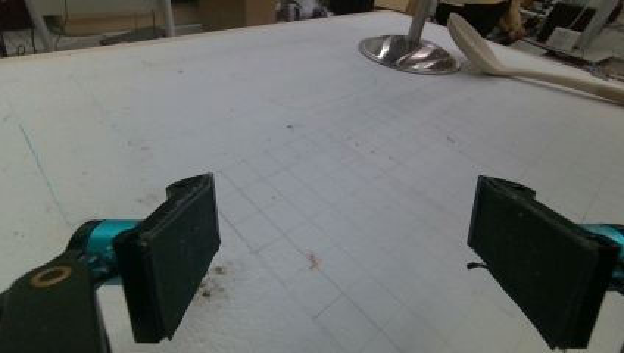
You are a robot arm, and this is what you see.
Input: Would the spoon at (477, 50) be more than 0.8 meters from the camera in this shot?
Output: no
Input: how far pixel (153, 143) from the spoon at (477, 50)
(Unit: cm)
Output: 42.0
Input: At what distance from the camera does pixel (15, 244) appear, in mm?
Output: 162
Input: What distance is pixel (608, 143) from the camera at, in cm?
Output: 31.9
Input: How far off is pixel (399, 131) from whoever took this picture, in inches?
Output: 11.5
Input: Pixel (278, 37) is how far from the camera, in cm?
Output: 46.6
